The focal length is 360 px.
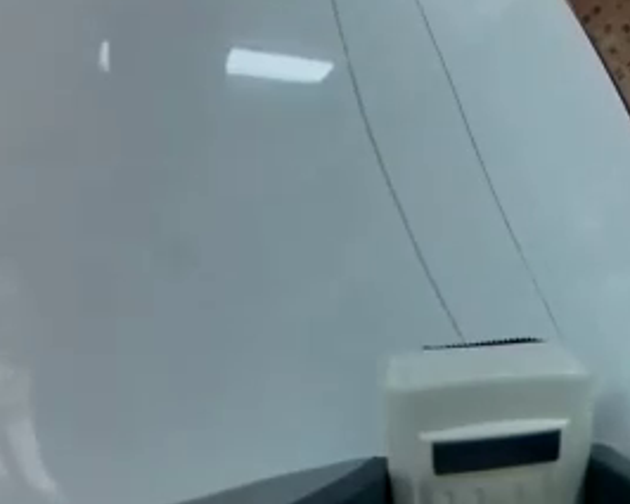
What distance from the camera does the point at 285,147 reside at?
175mm

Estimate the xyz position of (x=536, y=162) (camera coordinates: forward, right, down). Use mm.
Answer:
(246, 171, -78)

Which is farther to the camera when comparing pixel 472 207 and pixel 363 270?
pixel 472 207

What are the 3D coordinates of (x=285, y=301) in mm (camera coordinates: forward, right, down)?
(152, -12, 20)

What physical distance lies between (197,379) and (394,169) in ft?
0.45

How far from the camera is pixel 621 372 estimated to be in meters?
0.20

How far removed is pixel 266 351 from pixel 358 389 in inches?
1.59

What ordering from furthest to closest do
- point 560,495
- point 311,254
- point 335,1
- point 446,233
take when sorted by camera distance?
point 335,1
point 446,233
point 311,254
point 560,495

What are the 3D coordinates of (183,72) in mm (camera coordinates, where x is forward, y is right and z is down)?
(171, -66, -81)

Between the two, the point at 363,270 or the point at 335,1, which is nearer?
the point at 363,270

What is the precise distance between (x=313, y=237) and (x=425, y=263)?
58 mm

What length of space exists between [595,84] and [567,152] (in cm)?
21.6

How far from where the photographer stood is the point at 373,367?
15.3 cm

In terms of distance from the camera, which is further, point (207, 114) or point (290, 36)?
point (290, 36)

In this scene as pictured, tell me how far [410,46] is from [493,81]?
8.4cm

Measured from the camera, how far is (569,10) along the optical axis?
417 millimetres

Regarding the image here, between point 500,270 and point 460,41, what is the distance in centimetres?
20.4

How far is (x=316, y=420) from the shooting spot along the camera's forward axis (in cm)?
13.8

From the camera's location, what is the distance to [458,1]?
285mm

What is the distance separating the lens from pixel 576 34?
0.39 metres

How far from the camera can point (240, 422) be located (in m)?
0.13

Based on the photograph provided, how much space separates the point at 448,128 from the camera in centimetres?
22.0

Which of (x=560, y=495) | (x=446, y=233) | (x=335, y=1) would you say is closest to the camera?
(x=560, y=495)
